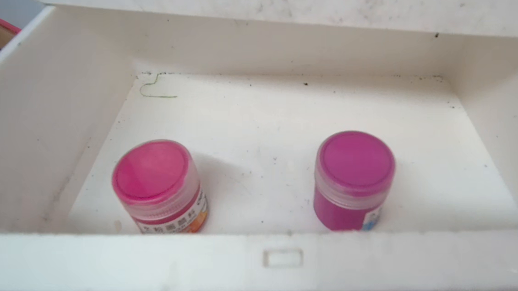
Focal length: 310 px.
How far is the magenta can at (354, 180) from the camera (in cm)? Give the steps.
True span ≈ 3.1 cm
Edge pixels: (315, 179), (392, 182)
Span in the image = √((392 − 315)² + (182 − 179)²) = 77 px
Distance = focal length × true span / span in the image = 310 × 3.1 / 77 = 12.5 cm
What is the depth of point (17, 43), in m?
0.128
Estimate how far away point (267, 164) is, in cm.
16.9
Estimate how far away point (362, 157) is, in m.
0.130
